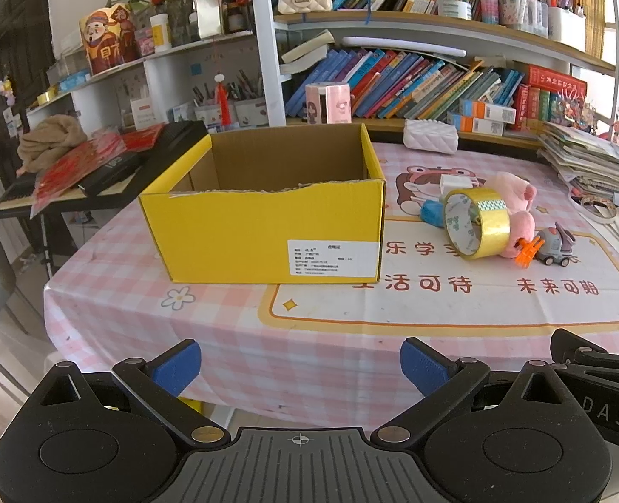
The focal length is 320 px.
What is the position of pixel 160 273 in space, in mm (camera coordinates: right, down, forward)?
(-188, 27, 371)

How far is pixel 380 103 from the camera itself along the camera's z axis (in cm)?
75.0

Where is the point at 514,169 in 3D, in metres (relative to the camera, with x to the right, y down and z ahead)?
(0.461, -0.188, 0.590)

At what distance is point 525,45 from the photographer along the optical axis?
1.859 ft

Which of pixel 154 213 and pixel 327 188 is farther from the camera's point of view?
pixel 154 213

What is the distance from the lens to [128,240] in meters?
0.45

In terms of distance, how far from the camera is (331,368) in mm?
287

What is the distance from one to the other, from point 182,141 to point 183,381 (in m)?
0.78

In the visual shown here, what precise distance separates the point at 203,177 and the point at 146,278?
16.5 cm

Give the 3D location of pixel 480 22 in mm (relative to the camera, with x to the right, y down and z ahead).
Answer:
(392, -529, 506)

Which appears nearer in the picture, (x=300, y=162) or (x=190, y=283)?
(x=190, y=283)

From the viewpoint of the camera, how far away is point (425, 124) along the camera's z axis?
650 mm

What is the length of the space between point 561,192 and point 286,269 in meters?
0.60

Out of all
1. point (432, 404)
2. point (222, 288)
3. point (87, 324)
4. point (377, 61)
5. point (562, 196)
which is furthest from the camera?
point (377, 61)

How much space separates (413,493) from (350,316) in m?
0.26

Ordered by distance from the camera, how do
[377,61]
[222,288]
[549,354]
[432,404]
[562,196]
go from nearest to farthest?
[432,404] < [549,354] < [222,288] < [562,196] < [377,61]

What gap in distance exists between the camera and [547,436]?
0.153ft

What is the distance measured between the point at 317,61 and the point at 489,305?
67.5 cm

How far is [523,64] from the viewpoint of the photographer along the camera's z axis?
0.62m

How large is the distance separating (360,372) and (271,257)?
14.3 centimetres

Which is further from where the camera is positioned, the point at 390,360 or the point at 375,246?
the point at 375,246

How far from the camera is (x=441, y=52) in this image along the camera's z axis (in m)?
0.63

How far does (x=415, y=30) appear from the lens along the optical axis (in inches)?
26.08
